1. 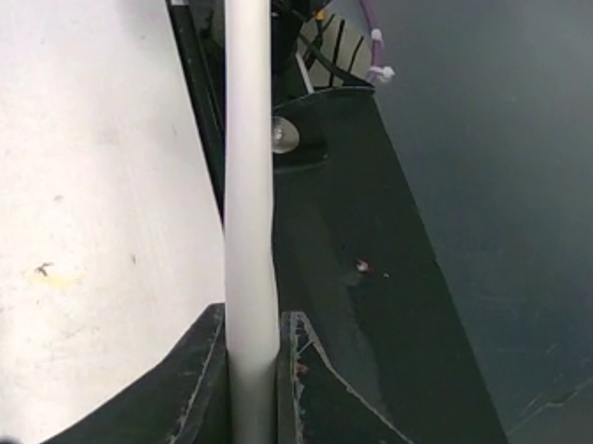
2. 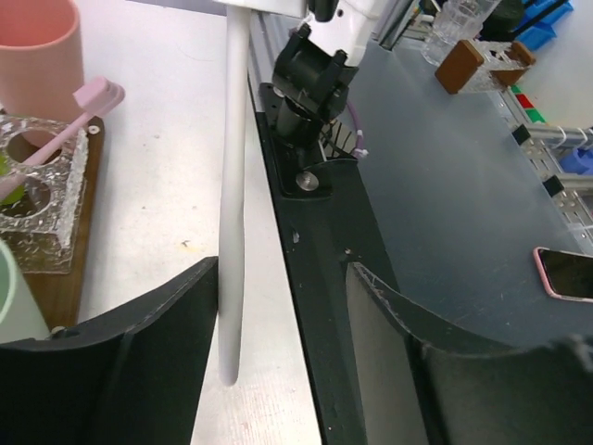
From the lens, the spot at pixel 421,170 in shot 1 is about 0.496m away.
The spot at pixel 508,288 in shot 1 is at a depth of 0.464m.
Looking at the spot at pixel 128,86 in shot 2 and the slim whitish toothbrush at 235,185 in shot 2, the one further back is the spot at pixel 128,86 in shot 2.
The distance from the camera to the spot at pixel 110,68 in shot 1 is 0.459m.
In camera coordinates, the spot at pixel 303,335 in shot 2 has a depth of 0.380m.
